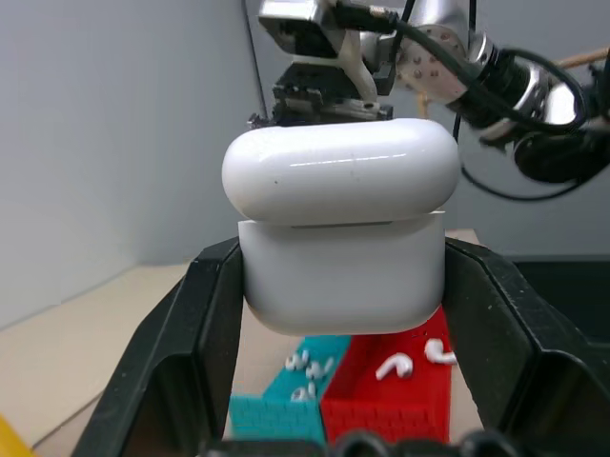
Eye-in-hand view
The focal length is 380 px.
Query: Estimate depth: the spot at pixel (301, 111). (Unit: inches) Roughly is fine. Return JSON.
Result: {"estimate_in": 9}
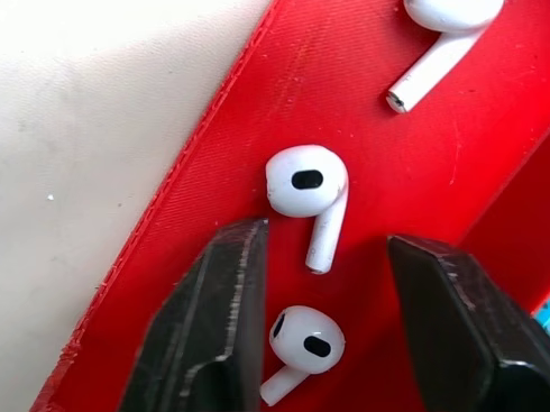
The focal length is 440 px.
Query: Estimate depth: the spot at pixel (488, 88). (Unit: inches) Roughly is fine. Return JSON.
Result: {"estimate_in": 4}
